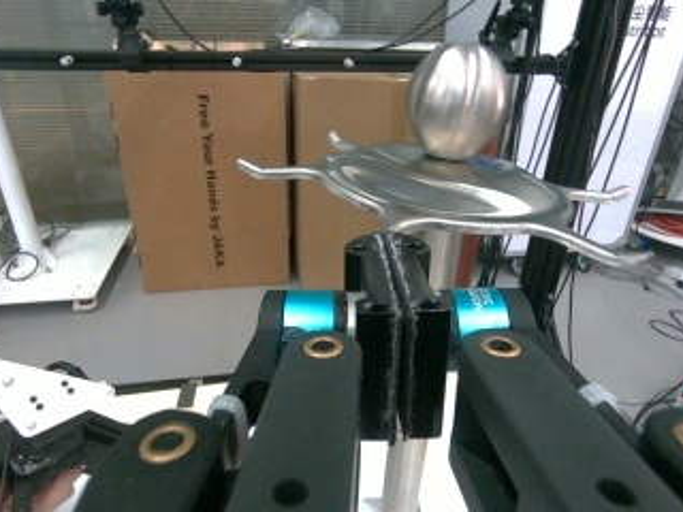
The estimated depth of the spot at (x=272, y=99) from the camera is 1.73 metres.
The segment joining the spot at (x=336, y=24) and the spot at (x=248, y=329) has a length of 1.32 metres.
How much farther the spot at (x=244, y=80) is than the spot at (x=457, y=88) from the camera: 1.54 metres.
Out of the spot at (x=248, y=329) and the spot at (x=545, y=276), closest to the camera is the spot at (x=545, y=276).
